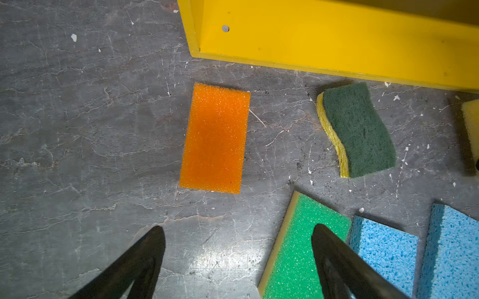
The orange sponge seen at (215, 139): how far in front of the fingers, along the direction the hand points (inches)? 4.4 inches
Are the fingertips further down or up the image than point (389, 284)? up
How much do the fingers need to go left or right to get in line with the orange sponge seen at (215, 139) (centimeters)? left 2.7 centimeters
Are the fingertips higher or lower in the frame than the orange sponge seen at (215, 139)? lower
